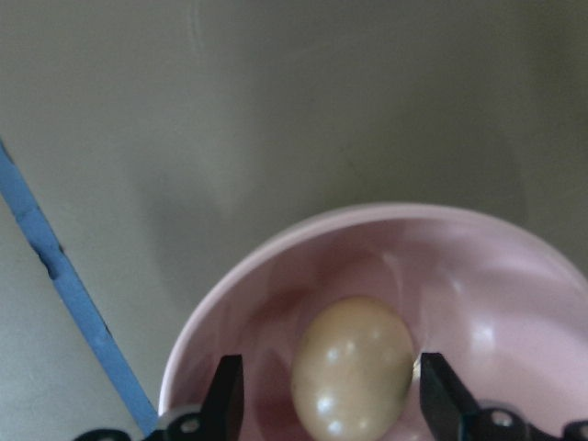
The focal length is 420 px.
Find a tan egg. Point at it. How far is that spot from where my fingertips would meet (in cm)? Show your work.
Where the fingertips would meet: pixel (329, 374), depth ≈ 16.0 cm
Tan egg: pixel (354, 357), depth ≈ 14.2 cm
Forward = object depth - fingertip depth = 14.2 - 16.0 = -1.8 cm
Right of the fingertips ≈ 0.7 cm
Down from the fingertips ≈ -1.2 cm
Straight-line distance = √(forward² + right² + down²) = √((-1.8)² + 0.7² + (-1.2)²) = 2.3 cm
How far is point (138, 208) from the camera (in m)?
0.156
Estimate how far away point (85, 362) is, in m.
0.172
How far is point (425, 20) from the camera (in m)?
0.146
